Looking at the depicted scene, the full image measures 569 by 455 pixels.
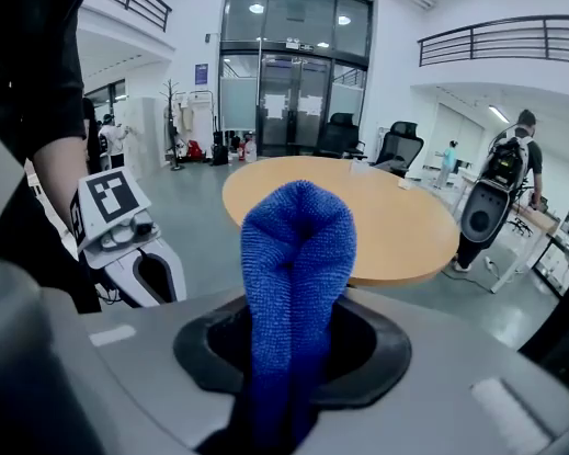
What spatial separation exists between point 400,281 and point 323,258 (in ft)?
1.07

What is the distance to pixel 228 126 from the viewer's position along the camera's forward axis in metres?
3.41

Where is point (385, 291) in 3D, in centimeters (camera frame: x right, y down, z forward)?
(72.5, 48.9, 107.7)

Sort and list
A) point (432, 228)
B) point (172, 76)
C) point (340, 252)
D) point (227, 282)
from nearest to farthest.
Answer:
point (340, 252)
point (432, 228)
point (227, 282)
point (172, 76)

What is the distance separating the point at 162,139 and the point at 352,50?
4.89 metres

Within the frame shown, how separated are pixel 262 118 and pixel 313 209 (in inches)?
163.30

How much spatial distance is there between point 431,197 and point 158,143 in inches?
180.17

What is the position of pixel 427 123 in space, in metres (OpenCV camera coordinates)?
(3.988, -2.774, 3.070)

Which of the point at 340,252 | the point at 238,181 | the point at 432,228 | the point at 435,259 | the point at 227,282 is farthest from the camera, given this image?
the point at 227,282

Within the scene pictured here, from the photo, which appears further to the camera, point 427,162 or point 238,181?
point 427,162

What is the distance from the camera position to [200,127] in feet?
9.90

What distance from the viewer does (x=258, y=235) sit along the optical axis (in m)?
0.08

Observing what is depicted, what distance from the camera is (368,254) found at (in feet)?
1.14

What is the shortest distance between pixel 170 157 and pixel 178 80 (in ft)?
5.68

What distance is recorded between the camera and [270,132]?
3.53 m

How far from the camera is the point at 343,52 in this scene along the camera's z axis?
235.0 cm

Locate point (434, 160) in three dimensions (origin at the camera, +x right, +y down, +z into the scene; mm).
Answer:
(4767, -1959, 3760)

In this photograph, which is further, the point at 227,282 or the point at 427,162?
the point at 427,162

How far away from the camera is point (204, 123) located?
9.762ft

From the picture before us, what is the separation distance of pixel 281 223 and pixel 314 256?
0.02 metres

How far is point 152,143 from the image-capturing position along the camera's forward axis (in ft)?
9.03

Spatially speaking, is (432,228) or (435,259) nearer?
(435,259)

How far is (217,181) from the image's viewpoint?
2.56m
